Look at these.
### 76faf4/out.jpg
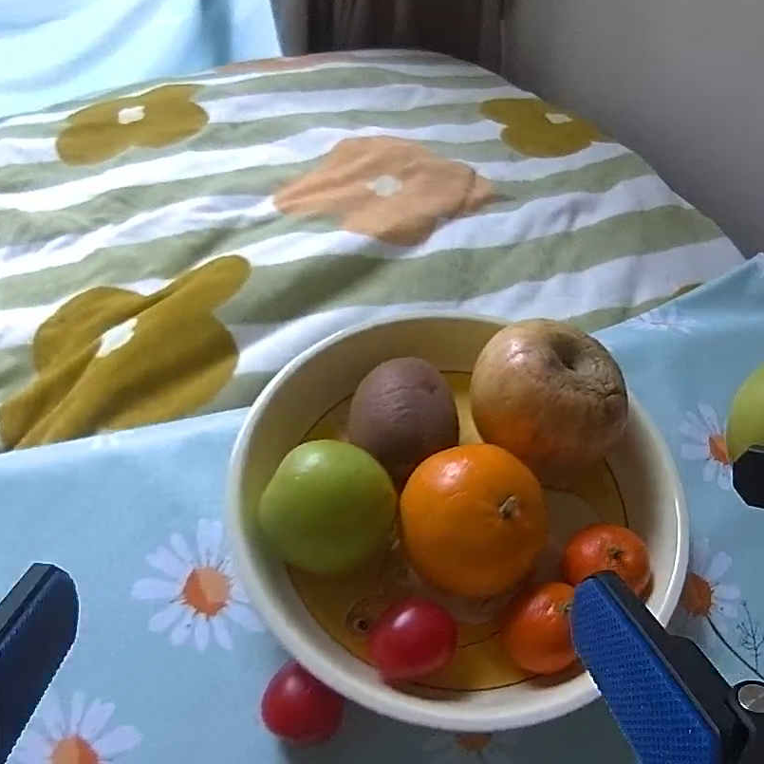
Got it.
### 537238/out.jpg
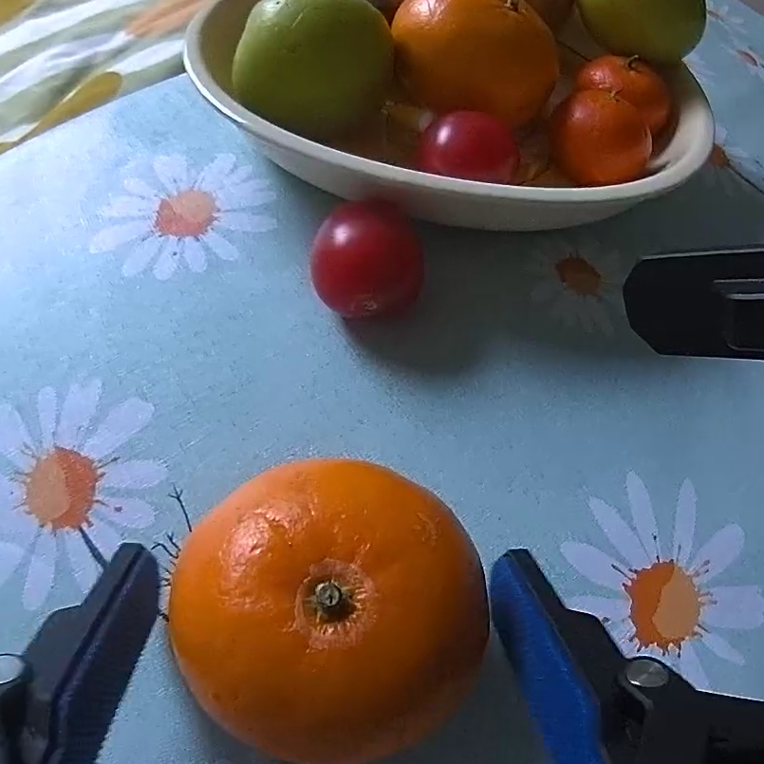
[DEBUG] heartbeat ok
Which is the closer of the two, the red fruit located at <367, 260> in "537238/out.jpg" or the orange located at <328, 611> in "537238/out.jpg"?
Going with the orange.

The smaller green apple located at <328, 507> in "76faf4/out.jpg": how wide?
Roughly 5.2 centimetres.

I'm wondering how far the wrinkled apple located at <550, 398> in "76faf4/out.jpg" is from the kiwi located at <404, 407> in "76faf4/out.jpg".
approx 6.2 centimetres

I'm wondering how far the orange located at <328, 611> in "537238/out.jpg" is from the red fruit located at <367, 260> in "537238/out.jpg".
~9.0 centimetres

